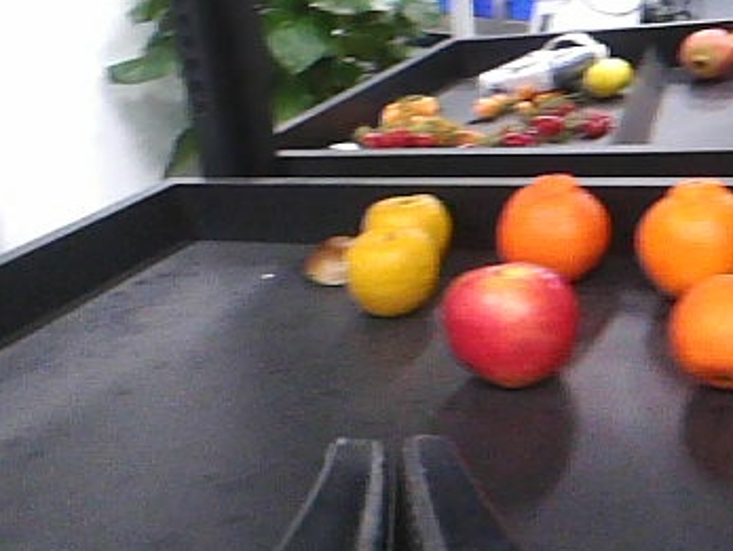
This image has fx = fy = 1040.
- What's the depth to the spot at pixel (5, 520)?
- 68.6 centimeters
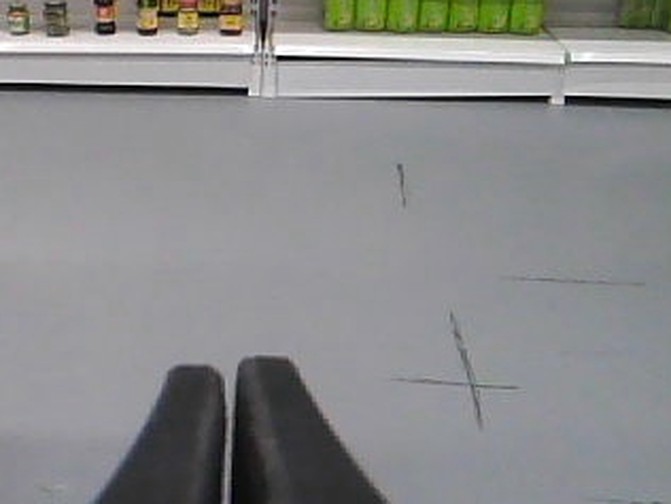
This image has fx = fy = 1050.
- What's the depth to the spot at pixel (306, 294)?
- 210.3 centimeters
